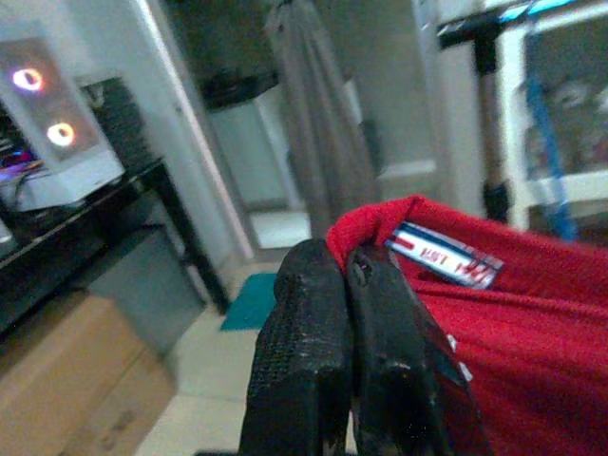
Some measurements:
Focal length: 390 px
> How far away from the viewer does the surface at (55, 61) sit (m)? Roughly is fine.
0.95 meters.
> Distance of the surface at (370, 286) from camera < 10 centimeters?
yes
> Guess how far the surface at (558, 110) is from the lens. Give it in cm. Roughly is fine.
The depth is 86 centimeters.
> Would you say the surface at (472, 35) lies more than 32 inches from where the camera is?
no
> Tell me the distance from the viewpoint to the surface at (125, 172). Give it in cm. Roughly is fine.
About 112 centimeters.
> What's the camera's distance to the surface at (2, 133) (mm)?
Looks like 951 millimeters.
